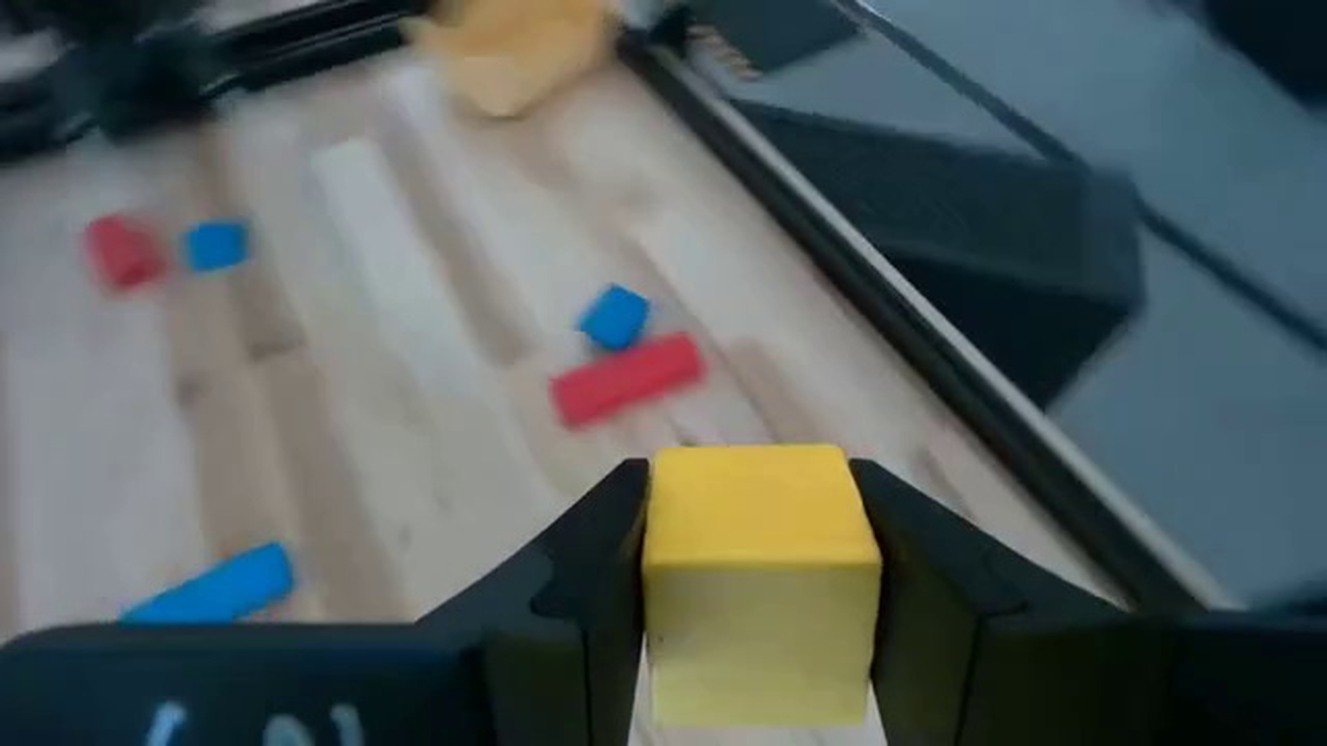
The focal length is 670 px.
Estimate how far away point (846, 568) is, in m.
0.081
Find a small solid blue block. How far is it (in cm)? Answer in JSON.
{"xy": [614, 318], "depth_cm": 41.5}
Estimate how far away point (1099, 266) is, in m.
0.826
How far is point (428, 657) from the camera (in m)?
0.035
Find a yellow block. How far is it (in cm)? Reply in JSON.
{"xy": [761, 552], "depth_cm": 8.3}
